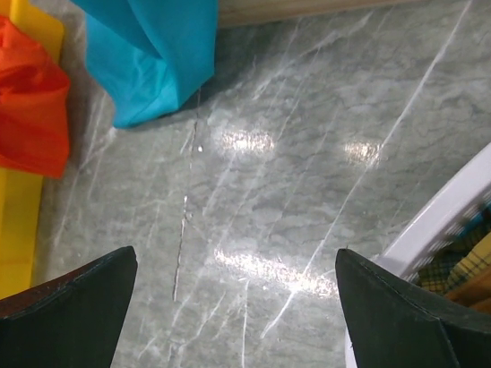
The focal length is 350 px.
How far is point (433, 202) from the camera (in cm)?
15.4
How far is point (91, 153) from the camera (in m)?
0.40
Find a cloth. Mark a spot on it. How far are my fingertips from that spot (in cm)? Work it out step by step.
Where the fingertips would meet: pixel (233, 256), depth ~ 14.9 cm
Cloth: pixel (9, 85), depth ~ 35.4 cm
Ahead = object depth - fingertip depth = 35.4 - 14.9 = 20.5 cm
Right of the fingertips ~ -23.6 cm
Down from the fingertips ~ -14.8 cm
Straight-line distance = sqrt(ahead**2 + right**2 + down**2) = sqrt(20.5**2 + (-23.6)**2 + (-14.8)**2) = 34.6 cm
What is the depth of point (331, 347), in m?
0.27
